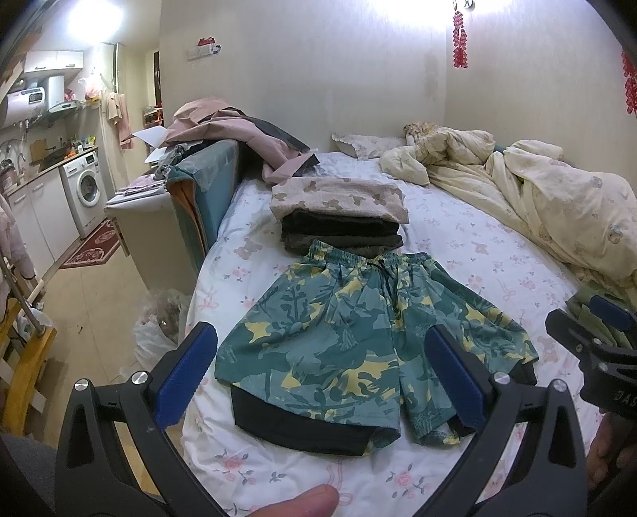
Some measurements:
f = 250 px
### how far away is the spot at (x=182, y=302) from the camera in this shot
77.3cm

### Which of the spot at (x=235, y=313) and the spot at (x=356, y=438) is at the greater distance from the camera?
the spot at (x=235, y=313)

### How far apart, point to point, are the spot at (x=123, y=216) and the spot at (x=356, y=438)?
84.8cm

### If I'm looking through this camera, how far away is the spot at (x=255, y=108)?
132.6cm

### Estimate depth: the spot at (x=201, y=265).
52.7cm

